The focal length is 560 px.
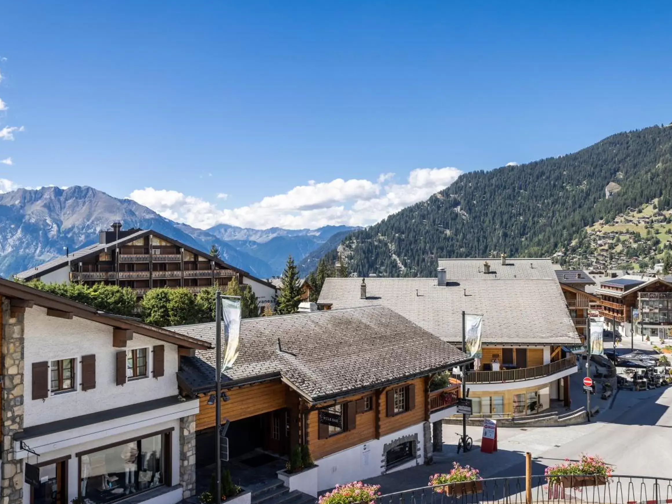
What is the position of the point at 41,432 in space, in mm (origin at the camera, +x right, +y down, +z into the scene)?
(-7757, 4779, 15053)

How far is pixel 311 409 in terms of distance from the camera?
2143 centimetres

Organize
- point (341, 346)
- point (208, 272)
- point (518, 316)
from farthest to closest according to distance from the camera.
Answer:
1. point (208, 272)
2. point (518, 316)
3. point (341, 346)

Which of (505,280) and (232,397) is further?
(505,280)

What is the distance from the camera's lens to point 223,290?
72132mm

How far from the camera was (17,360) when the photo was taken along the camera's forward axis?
14876mm

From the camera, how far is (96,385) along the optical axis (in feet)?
54.5

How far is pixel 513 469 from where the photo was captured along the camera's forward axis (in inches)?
1046

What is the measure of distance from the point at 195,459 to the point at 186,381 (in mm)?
3118

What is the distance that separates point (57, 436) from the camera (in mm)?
15322

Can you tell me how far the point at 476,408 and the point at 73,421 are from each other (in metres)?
28.9

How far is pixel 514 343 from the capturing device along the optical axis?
130 ft

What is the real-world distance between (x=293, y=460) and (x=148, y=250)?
195ft

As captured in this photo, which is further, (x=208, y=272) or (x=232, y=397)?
(x=208, y=272)

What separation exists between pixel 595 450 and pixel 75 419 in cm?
2710

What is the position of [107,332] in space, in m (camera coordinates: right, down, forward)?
(-6.77, 2.39, 16.89)

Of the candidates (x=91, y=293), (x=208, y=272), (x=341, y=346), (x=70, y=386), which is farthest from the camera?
(x=208, y=272)

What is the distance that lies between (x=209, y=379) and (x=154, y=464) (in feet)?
9.99

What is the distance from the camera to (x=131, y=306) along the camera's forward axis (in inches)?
2172

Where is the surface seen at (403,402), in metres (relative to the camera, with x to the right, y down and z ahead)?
(3.15, 7.06, 25.91)

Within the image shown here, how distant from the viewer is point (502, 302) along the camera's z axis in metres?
45.4

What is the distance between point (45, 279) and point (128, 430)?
2228 inches

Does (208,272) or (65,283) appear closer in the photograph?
(65,283)
